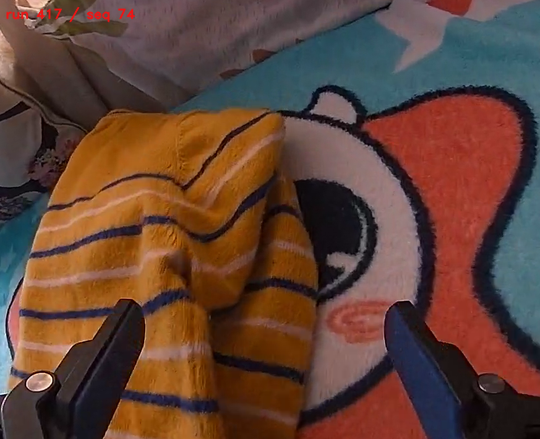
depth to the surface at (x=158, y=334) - 14.0 centimetres
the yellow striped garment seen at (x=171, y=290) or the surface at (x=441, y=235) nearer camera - the yellow striped garment seen at (x=171, y=290)
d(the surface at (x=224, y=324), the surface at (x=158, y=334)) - 3.5 centimetres
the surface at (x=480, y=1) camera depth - 22.8 centimetres
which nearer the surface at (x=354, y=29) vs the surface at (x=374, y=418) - the surface at (x=374, y=418)
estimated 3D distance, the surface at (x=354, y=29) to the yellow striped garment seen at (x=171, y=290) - 27.8 centimetres
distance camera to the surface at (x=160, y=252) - 15.3 centimetres
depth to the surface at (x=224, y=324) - 16.6 centimetres
